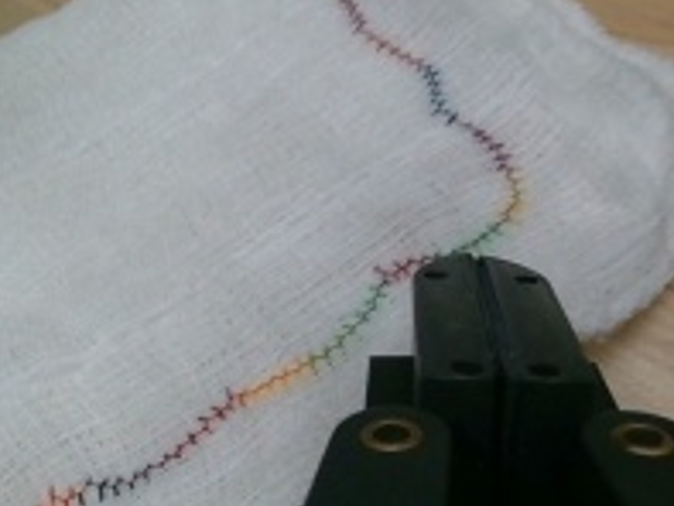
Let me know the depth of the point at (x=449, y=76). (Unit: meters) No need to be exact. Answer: Approx. 0.16 meters.
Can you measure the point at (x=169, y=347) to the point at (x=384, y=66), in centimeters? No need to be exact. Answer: Approx. 7 centimeters.
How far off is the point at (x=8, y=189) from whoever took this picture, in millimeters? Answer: Approx. 162 millimeters.
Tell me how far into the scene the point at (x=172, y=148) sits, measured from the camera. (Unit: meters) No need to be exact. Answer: Approx. 0.16 meters.
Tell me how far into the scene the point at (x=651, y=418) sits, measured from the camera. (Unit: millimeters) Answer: Approx. 70 millimeters.
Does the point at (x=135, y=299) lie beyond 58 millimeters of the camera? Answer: Yep.
